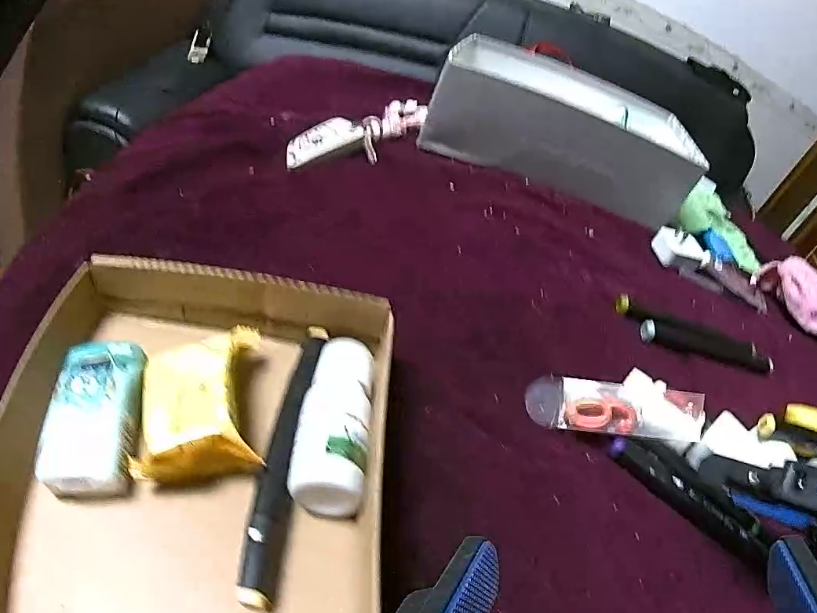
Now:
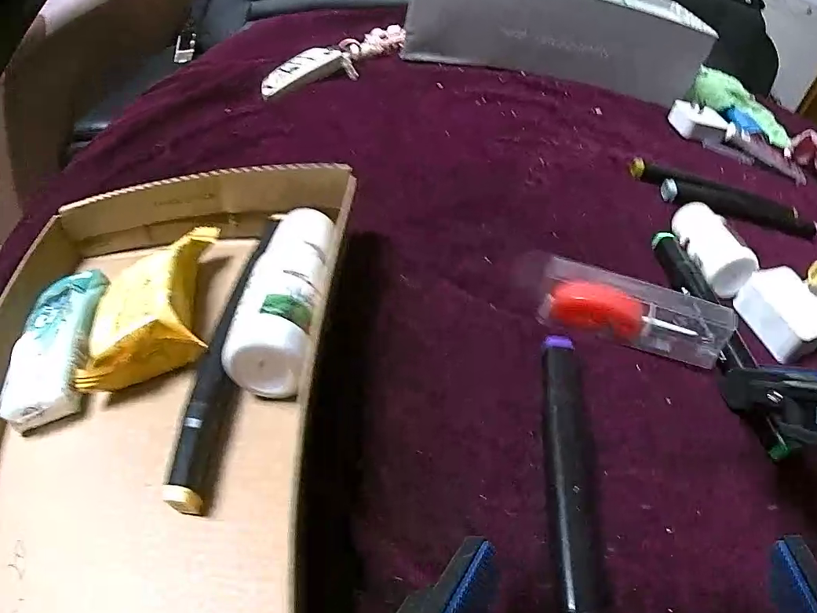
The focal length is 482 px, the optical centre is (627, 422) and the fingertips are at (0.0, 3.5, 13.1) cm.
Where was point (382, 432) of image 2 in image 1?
[421, 554]
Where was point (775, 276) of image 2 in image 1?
[729, 421]
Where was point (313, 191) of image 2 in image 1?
[353, 318]
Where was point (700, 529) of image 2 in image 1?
out of view
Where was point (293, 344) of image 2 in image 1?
[356, 484]
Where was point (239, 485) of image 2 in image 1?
[301, 589]
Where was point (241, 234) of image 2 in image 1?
[277, 335]
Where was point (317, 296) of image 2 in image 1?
[369, 437]
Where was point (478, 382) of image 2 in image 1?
[497, 517]
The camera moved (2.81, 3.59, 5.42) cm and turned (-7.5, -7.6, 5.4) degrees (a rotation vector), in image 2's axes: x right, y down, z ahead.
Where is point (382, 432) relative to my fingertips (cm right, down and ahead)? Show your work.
Same point in image 1: (421, 554)
Lens distortion: significant, but it mostly cancels in the depth
With the camera's turn undone = (421, 554) rotated by (7.5, 7.6, -5.4) degrees = (507, 498)
Parallax in x = 507 - 382 = 125 px
Pixels from centre = 507 - 627 = -120 px
Depth = (focal length * move right - pixels from centre * move ahead) / parallax = (482 * 2.81 - (-120) * 5.42) / 125 = (1354.42 - (-650.4)) / 125 = 2004.82 / 125 = 16.0 cm
Right of the camera ~ -9.0 cm
Down from the camera ~ 0.4 cm
Offset = (right, down, depth) - fingertips = (-9.0, 0.4, 16.0) - (0.0, 3.5, 13.1) = (-9.0, -3.1, 2.9) cm
Is that point where the fingertips would close? no
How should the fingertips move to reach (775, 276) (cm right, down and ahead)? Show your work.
Same point in image 1: (729, 421)
Lens distortion: too large to triangulate
Depth ~ 26.5 cm
Right of the camera ~ 8.6 cm
Down from the camera ~ -8.6 cm
Offset = (right, down, depth) - fingertips = (8.6, -8.6, 26.5) - (0.0, 3.5, 13.1) = (8.6, -12.1, 13.4) cm
Is that point where the fingertips would close? no
